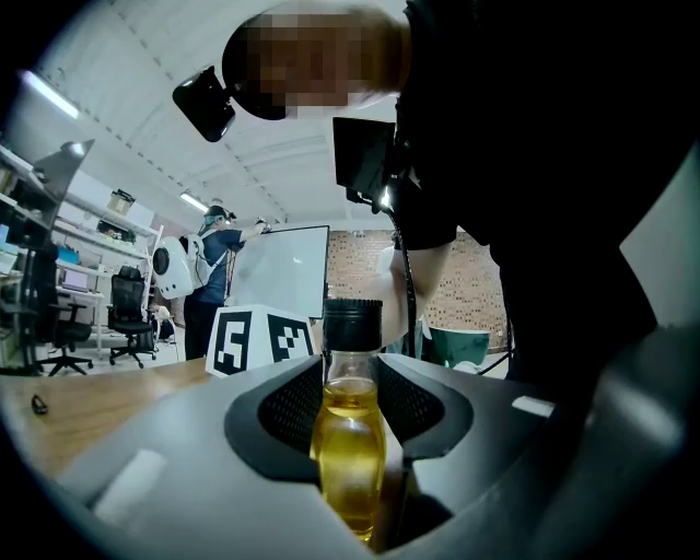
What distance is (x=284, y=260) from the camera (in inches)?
60.98

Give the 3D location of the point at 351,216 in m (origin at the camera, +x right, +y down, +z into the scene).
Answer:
(0.047, -1.279, 3.319)

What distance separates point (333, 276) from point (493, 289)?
10.950 feet

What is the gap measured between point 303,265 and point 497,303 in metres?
3.763

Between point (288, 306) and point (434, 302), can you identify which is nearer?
point (288, 306)

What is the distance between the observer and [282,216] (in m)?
3.406

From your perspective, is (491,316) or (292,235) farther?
(491,316)

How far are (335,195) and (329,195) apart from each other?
4.03 inches

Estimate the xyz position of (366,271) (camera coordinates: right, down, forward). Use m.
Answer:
(0.333, -0.105, 3.108)

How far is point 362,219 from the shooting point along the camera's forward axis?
11.083ft

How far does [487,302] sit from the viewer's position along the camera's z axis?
9.084 ft

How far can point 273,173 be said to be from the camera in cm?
224.2

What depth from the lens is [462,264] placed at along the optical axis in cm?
296.6

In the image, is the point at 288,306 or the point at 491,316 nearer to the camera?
the point at 288,306

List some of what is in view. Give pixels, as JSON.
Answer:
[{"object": "bottle", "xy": [350, 454]}]

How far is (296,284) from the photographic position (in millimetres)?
1466

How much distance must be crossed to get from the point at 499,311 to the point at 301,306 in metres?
3.802

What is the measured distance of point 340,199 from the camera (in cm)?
299.2
